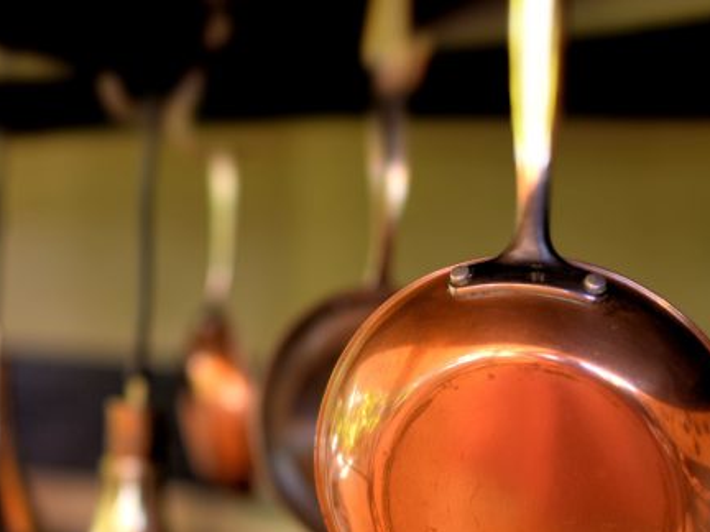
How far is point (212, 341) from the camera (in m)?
1.162
